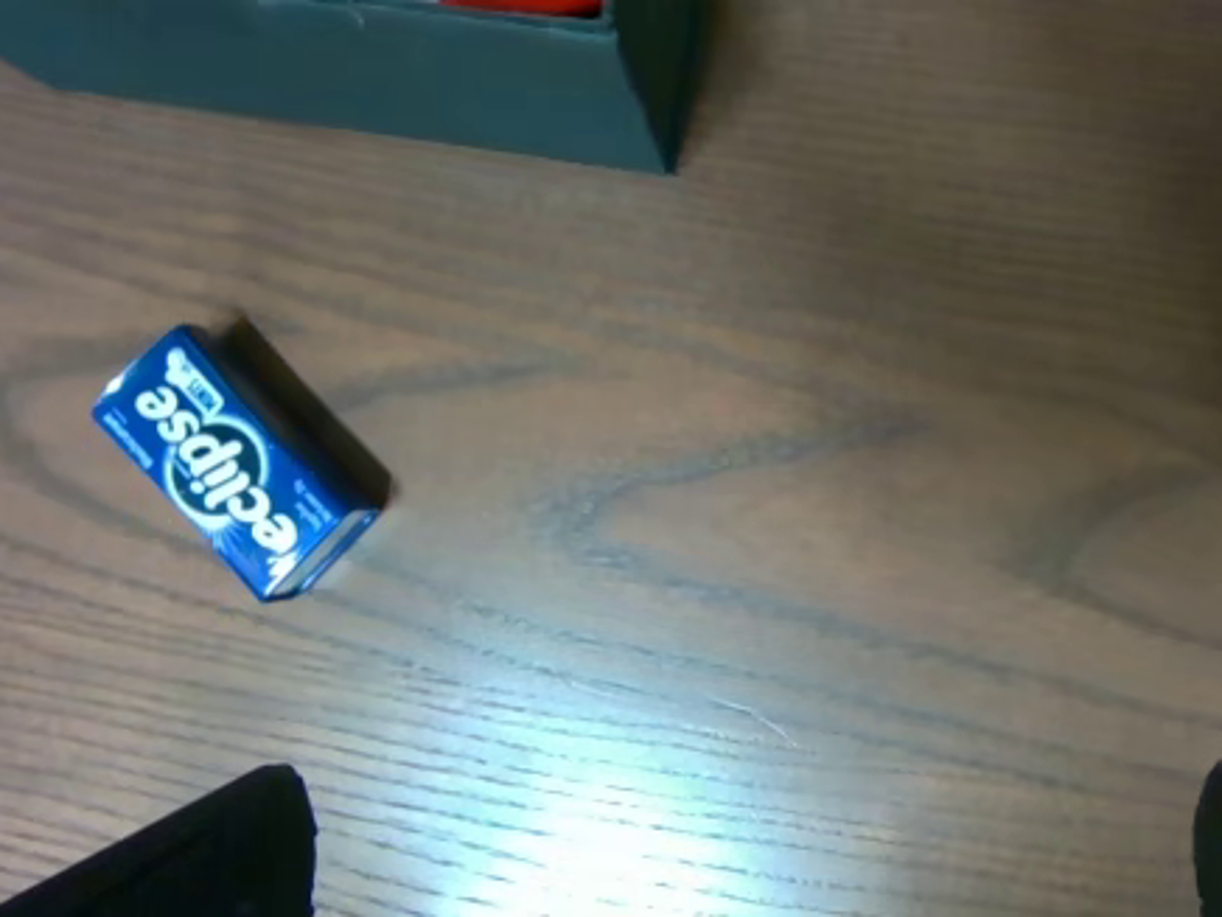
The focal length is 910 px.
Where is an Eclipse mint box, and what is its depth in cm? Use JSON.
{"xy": [239, 458], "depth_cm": 25.2}
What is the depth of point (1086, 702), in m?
0.257
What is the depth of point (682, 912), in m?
0.262
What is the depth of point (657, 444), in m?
0.268
